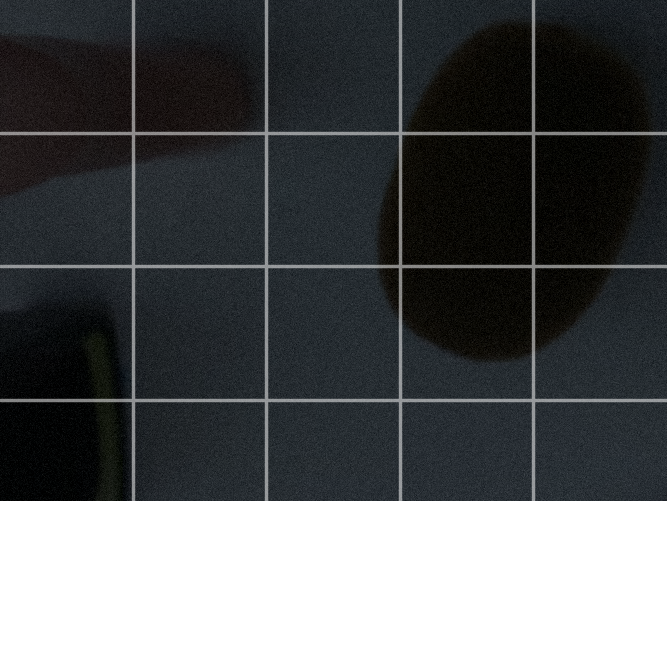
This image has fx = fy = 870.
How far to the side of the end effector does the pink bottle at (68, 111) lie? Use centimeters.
6.1 centimetres left or so.
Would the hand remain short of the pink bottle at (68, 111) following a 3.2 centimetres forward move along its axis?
yes
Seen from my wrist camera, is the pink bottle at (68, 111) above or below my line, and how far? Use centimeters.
That's 2.4 centimetres up, gripper frame.
